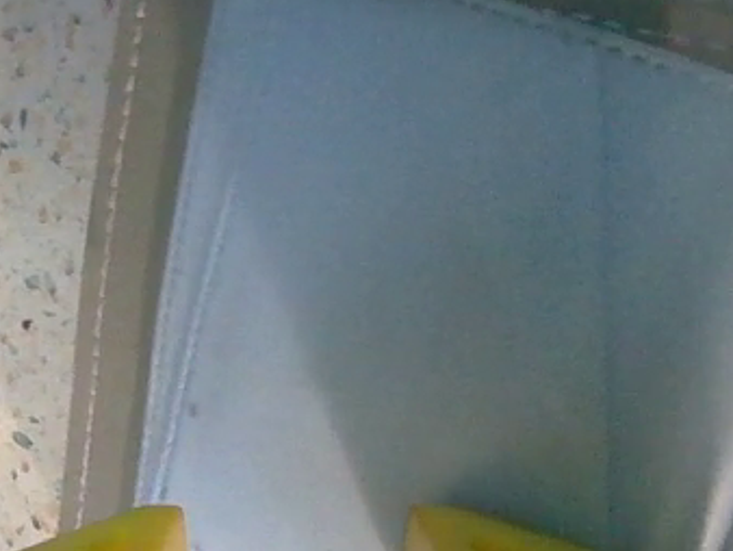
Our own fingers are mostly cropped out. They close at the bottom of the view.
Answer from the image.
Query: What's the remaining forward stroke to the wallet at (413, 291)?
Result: 0.4 in
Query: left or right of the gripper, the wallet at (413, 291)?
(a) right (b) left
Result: (a)
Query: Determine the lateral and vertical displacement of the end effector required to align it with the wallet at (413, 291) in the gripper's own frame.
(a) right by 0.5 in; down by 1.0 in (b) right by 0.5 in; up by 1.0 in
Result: (b)
